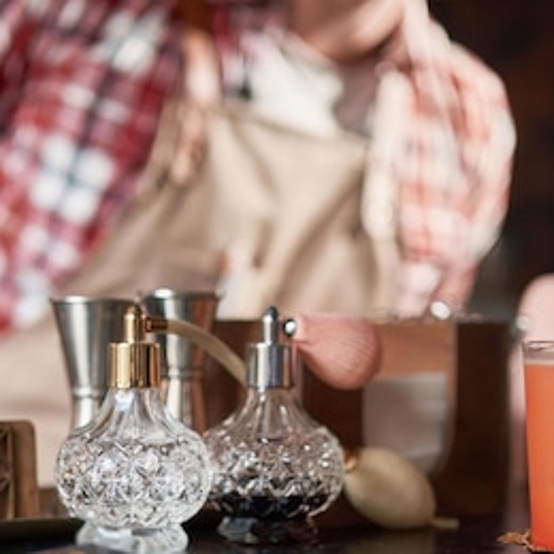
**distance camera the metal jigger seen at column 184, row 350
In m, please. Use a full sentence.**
The metal jigger seen at column 184, row 350 is at a depth of 1.18 m.

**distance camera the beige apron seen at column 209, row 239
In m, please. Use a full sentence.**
The beige apron seen at column 209, row 239 is at a depth of 1.70 m.

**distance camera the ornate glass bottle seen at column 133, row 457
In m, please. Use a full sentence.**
The ornate glass bottle seen at column 133, row 457 is at a depth of 1.07 m.

